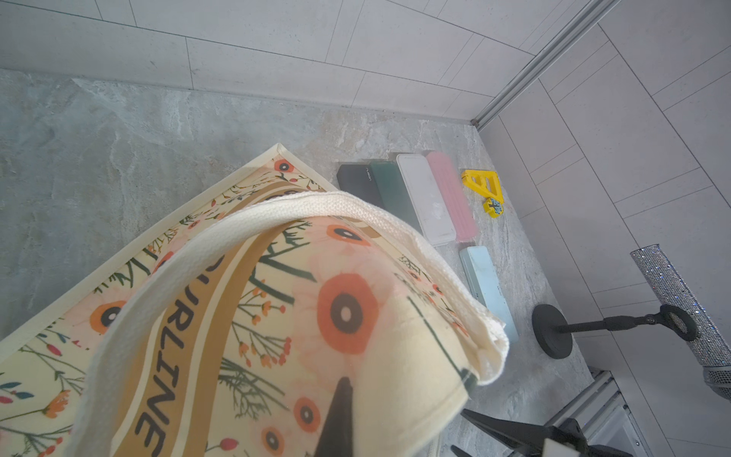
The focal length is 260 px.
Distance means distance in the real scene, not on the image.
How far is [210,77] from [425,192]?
0.455 metres

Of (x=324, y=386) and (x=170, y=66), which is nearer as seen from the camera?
(x=324, y=386)

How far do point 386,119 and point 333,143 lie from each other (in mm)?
180

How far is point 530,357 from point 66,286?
0.774 m

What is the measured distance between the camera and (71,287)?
290mm

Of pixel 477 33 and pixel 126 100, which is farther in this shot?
pixel 477 33

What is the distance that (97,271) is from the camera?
0.291 m

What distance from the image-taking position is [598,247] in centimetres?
62.0

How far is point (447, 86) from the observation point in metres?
0.647

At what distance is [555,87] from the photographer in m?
0.648

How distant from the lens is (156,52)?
15.51 inches

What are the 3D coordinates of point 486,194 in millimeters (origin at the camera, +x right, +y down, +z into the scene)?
(344, -107, 674)

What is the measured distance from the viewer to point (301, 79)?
20.00 inches

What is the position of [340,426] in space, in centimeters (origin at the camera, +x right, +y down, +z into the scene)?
(-0.4, 5.1, 7.3)

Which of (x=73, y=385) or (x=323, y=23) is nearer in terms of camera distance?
(x=73, y=385)

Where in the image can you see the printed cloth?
[343, 308]

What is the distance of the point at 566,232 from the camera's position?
2.192 ft

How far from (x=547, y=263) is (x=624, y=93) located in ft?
1.305
